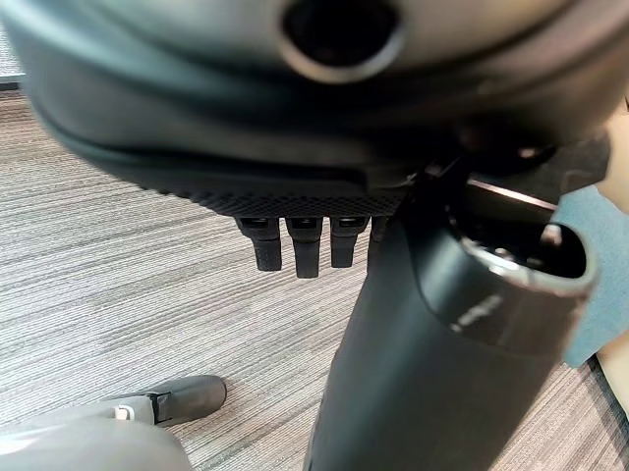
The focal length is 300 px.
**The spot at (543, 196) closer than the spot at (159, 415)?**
yes

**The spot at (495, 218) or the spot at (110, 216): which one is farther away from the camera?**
the spot at (110, 216)

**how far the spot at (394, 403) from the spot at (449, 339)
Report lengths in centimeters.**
approximately 2.4 cm

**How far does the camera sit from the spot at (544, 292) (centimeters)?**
approximately 5.9 cm

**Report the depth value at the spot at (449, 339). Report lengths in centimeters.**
approximately 6.5 cm

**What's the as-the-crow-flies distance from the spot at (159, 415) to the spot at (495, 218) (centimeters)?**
approximately 54.3 cm

